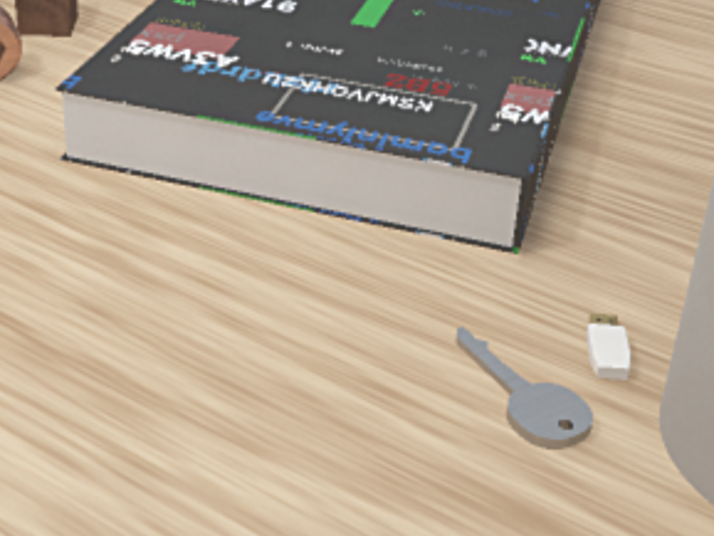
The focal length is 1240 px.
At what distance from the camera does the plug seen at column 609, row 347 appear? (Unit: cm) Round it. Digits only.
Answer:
36
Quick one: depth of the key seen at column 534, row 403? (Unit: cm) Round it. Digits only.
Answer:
34
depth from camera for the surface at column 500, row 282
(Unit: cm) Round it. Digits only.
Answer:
39
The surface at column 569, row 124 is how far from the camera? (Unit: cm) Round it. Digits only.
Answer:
47
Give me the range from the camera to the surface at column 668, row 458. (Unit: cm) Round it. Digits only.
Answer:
33
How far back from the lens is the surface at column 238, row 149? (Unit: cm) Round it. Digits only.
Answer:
41
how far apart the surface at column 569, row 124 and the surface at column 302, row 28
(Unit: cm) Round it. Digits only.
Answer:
11
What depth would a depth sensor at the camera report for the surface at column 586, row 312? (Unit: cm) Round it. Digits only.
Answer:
38
